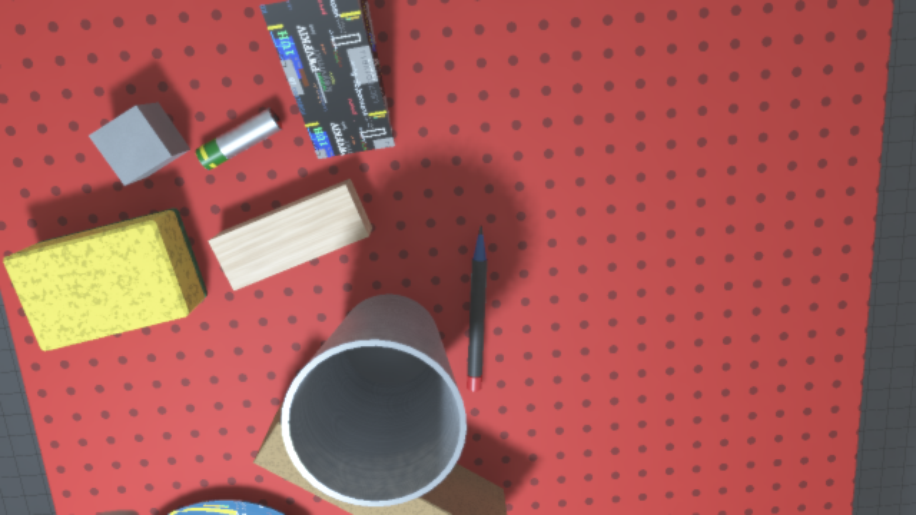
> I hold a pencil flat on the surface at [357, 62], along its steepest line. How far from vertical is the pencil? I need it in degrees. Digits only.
52
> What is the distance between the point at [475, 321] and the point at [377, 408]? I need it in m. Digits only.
0.08
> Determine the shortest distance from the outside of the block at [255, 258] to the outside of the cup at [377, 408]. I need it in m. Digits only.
0.04
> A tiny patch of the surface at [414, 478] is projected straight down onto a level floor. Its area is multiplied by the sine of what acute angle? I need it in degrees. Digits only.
7
